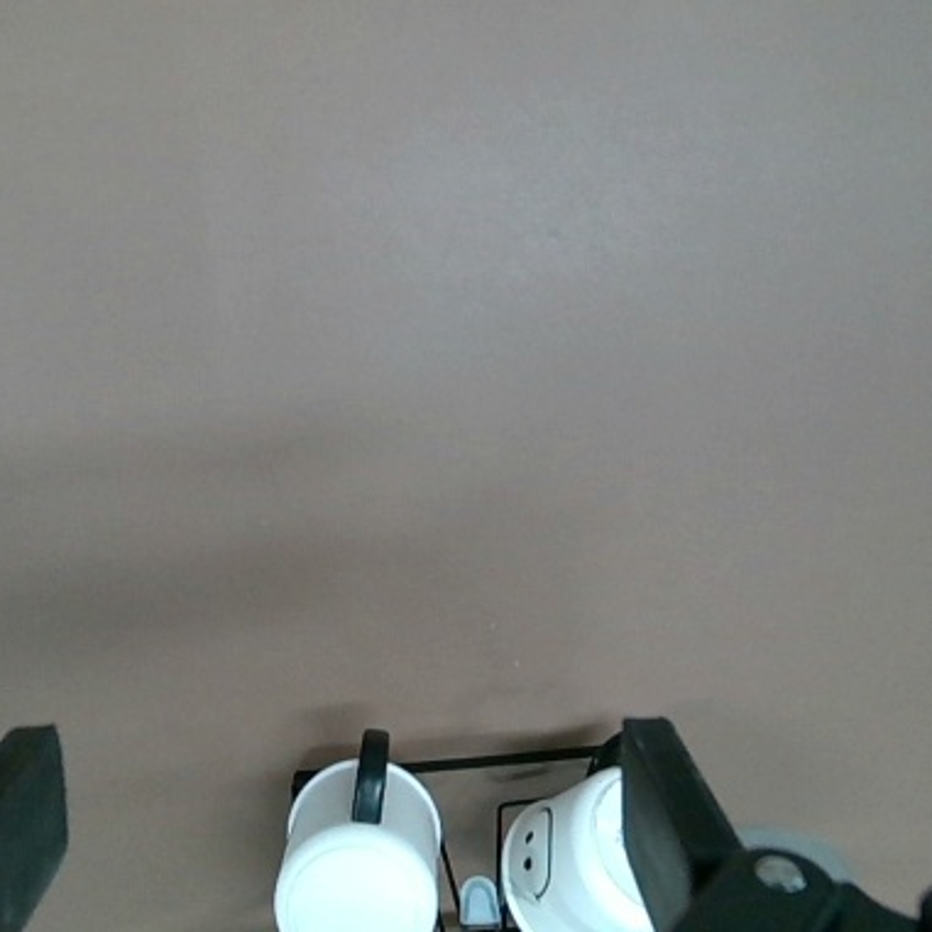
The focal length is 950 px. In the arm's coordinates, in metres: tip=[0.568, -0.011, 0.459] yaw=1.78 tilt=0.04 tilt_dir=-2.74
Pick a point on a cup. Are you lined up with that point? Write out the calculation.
Cup: at (360, 864)
Where the gripper would land: (389, 429)
Offset right in the image ≈ -0.015 m
Offset up in the image ≈ -0.202 m
Image right, in the arm's axes = (cos(yaw), sin(yaw)) = (cos(1.78), sin(1.78)) = (-0.208, 0.978)
Image up, in the arm's axes = (-sin(yaw), cos(yaw)) = (-0.978, -0.208)
Move = offset right · image right + offset up · image up = -0.015 · (-0.208, 0.978) + (-0.202) · (-0.978, -0.208) = (0.201, 0.027) m
Goal = tip + move = (0.568, -0.011) + (0.201, 0.027) = (0.769, 0.016) m
Distance to move = √(0.201² + 0.027²) = 0.203 m
Lined up (within 0.02 m)? 0.203 ≥ 0.02, so no
